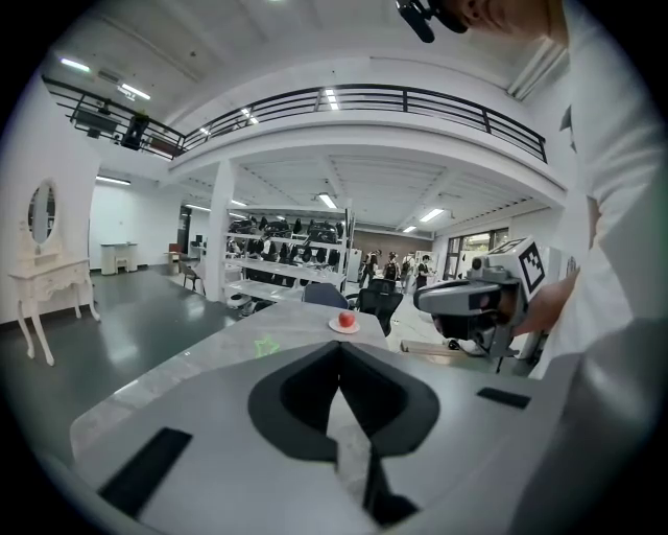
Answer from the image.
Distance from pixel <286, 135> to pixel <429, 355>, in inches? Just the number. 137
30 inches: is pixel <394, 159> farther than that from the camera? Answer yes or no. yes
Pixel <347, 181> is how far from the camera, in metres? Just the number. 3.12
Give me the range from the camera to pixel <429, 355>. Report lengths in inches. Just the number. 68
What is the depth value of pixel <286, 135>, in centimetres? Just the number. 171
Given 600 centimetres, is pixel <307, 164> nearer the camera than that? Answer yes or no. yes
